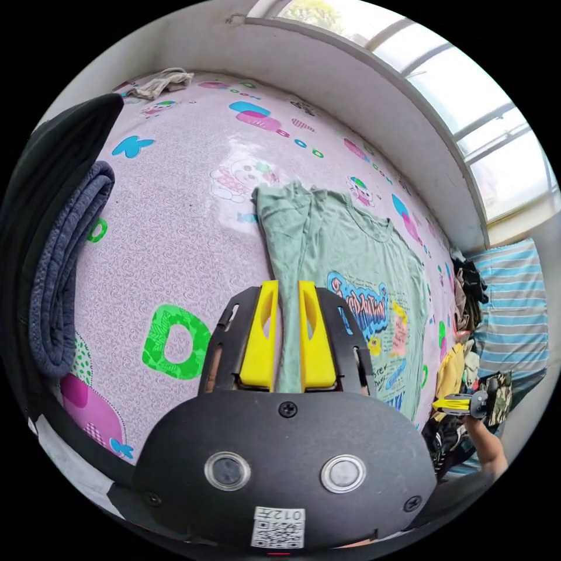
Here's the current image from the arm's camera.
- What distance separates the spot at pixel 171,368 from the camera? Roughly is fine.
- About 0.17 metres.
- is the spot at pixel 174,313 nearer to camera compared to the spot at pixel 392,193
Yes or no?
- Yes.
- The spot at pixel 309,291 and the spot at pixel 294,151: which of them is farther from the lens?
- The spot at pixel 294,151.
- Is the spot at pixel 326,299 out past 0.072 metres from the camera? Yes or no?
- Yes.
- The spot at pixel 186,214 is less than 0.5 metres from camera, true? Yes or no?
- Yes.
